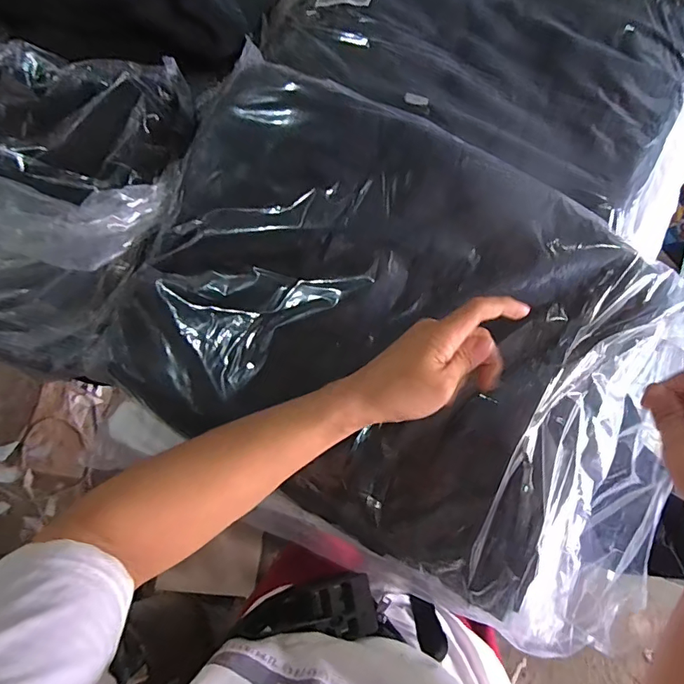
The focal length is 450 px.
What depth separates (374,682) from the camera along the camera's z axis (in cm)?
37.9

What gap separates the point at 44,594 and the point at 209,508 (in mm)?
103

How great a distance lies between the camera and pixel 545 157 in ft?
1.629

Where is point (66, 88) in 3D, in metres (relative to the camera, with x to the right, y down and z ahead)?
(-0.325, -0.308, 0.636)

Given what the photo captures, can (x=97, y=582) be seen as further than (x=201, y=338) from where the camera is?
No

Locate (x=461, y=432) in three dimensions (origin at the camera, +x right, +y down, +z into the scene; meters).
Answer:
(0.118, 0.088, 0.418)

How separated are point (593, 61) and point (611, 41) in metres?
0.035

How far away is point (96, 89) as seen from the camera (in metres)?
0.616

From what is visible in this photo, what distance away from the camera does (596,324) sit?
1.373 ft

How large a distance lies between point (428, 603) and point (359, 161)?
546 mm

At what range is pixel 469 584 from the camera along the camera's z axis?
1.303ft

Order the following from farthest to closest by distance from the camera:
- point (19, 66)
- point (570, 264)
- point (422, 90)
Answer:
point (19, 66) > point (422, 90) > point (570, 264)

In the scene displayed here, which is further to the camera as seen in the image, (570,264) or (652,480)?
(570,264)

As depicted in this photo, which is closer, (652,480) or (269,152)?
(652,480)

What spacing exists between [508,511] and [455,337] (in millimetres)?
183

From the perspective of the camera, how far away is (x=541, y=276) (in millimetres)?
434

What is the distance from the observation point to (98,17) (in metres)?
0.678

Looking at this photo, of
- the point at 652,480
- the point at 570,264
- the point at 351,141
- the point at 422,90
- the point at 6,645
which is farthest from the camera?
the point at 422,90

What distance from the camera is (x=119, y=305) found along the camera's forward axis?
56.0cm

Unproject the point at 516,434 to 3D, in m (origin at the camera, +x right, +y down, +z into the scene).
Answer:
(0.166, 0.088, 0.400)

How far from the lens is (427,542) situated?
0.408 metres

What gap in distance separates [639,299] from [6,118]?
31.54 inches

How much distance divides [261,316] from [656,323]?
1.311 feet
